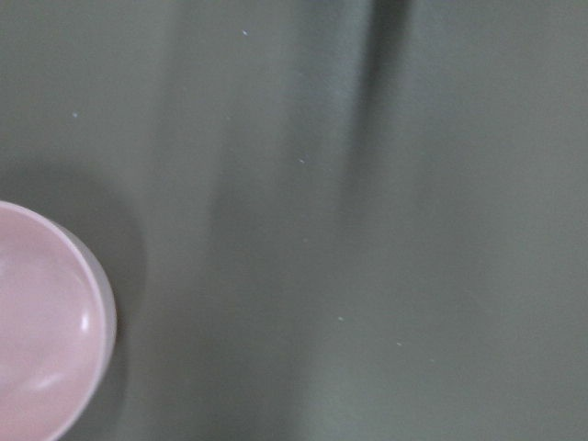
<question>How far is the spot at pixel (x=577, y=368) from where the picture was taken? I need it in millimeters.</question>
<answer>about 267 millimeters</answer>
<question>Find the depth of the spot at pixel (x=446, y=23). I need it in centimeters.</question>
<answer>about 27.6 centimeters</answer>
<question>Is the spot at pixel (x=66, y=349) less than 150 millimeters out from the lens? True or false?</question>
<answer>false</answer>
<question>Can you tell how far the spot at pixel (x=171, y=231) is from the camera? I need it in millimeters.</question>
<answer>about 273 millimeters</answer>
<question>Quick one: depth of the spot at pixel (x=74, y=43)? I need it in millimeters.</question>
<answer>about 278 millimeters</answer>
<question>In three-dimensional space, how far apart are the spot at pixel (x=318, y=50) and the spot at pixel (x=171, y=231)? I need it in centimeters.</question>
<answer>about 15.1 centimeters</answer>
